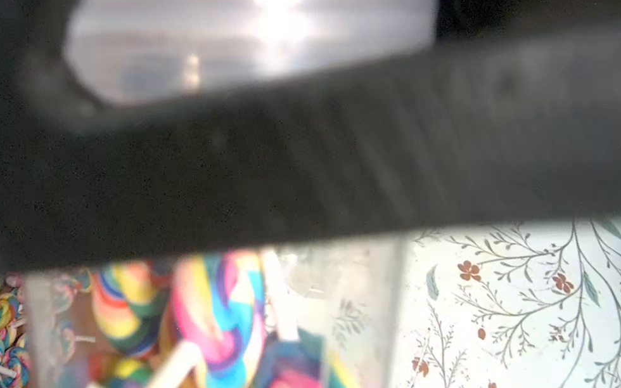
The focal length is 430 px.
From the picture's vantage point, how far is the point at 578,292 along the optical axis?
0.42 meters

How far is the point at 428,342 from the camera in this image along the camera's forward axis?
1.169 feet

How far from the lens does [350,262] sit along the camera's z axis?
6.6 centimetres

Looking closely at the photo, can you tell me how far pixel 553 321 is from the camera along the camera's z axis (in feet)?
1.31

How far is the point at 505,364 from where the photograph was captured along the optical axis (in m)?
0.36

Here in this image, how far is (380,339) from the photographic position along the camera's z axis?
0.07m

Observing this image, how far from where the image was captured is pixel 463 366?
0.35 m
